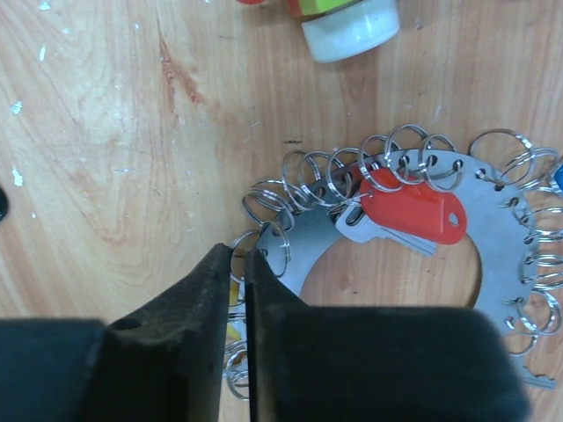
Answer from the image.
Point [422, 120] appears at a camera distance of 15 centimeters.
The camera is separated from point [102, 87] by 12 centimeters.
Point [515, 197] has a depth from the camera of 17 centimeters.
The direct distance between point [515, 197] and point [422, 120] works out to 6 centimeters.
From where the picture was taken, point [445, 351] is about 3 centimeters away.
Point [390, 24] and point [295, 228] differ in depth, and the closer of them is point [390, 24].
